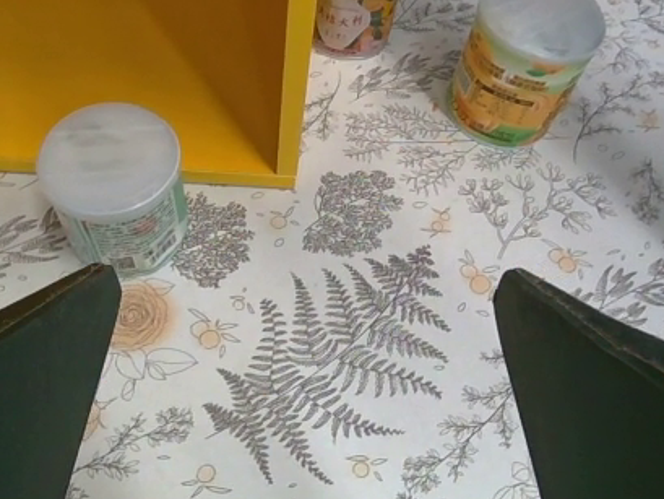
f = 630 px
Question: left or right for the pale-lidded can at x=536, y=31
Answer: right

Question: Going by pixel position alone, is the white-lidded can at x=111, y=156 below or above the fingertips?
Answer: above

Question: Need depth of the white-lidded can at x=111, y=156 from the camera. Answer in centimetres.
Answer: about 30.5 centimeters

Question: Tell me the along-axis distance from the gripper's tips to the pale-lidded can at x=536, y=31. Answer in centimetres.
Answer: about 22.4 centimeters

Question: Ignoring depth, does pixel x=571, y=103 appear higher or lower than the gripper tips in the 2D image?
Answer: higher

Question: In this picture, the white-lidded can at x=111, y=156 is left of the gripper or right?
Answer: left

